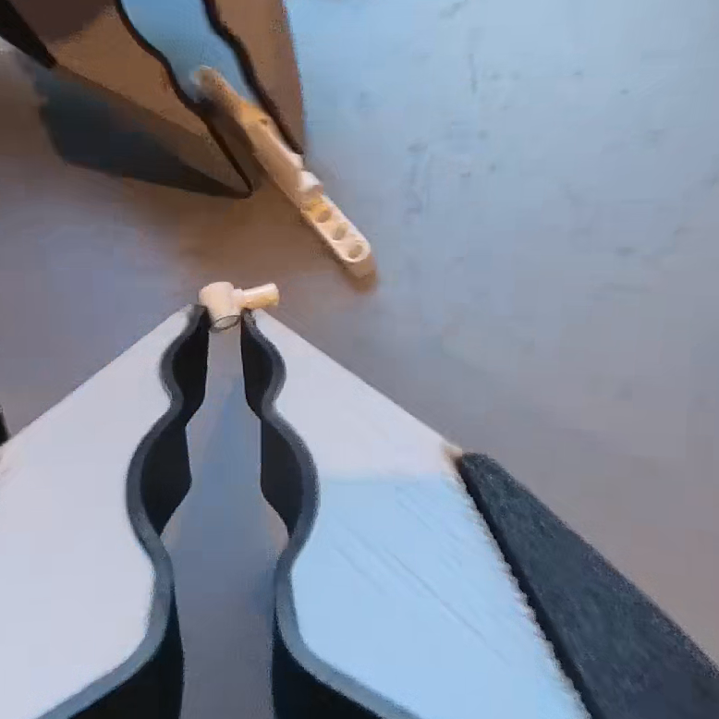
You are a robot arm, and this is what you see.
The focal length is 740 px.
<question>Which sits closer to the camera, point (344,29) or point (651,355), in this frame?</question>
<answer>point (651,355)</answer>
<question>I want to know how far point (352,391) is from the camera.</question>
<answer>112 millimetres</answer>
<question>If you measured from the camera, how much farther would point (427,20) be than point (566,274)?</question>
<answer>52 millimetres</answer>
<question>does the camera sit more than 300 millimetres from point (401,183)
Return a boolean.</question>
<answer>false</answer>
